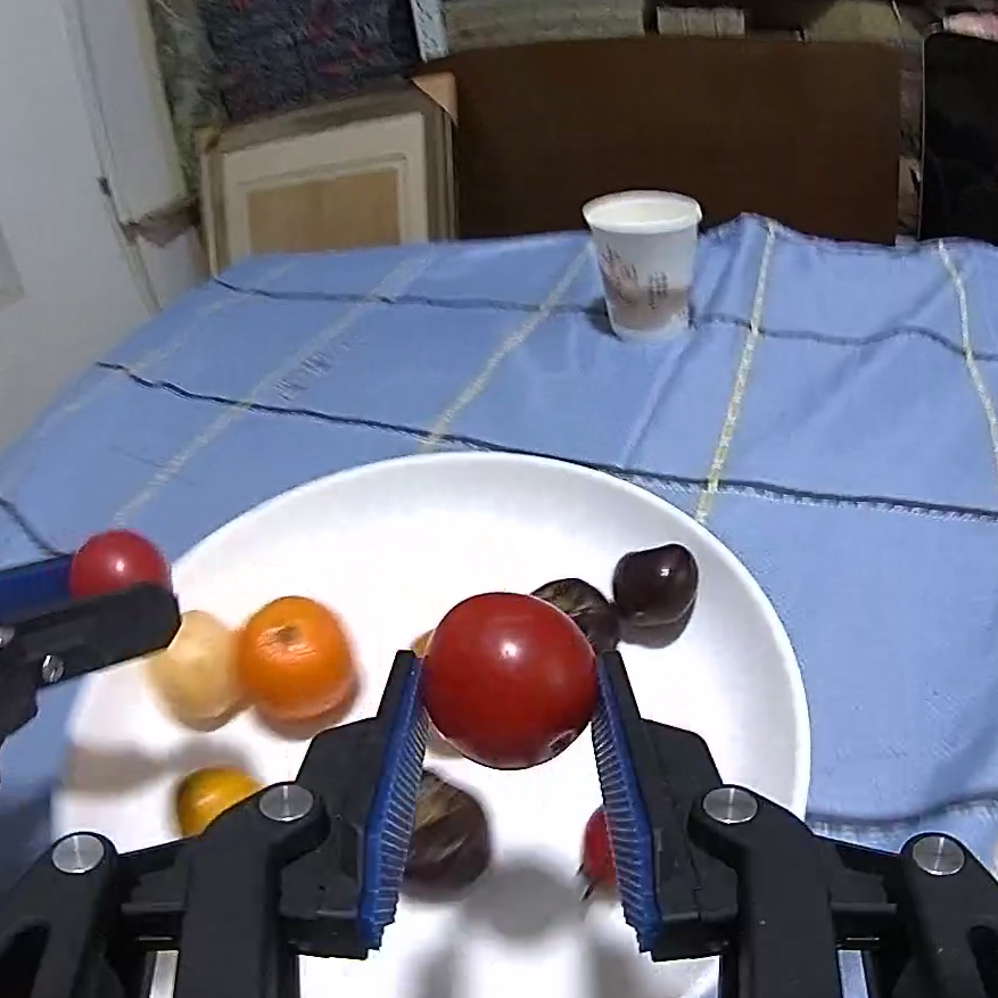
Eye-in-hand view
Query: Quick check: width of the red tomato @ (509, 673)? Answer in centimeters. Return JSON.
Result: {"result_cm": 2.9}
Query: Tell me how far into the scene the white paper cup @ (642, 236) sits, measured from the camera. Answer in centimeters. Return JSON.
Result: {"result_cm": 39.6}
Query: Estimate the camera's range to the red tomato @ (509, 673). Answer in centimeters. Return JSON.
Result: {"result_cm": 10.8}
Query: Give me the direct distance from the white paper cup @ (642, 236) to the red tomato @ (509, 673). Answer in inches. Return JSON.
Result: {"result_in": 13.8}
